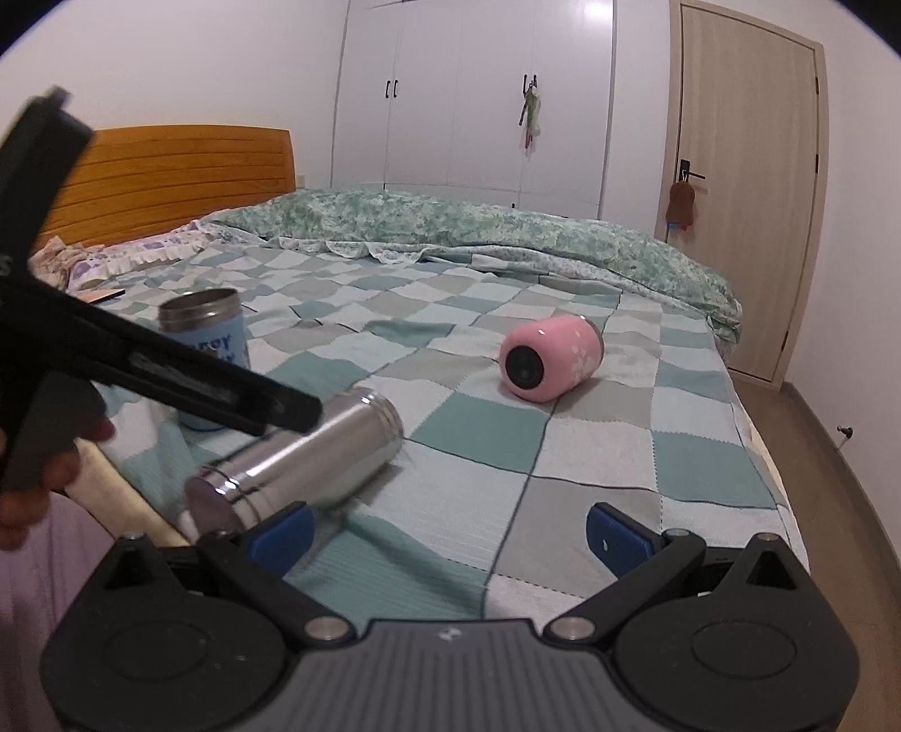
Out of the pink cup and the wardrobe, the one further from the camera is the wardrobe.
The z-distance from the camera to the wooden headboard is 1193 mm.
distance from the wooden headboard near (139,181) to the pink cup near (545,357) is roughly 1847 mm
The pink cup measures 79 mm across.
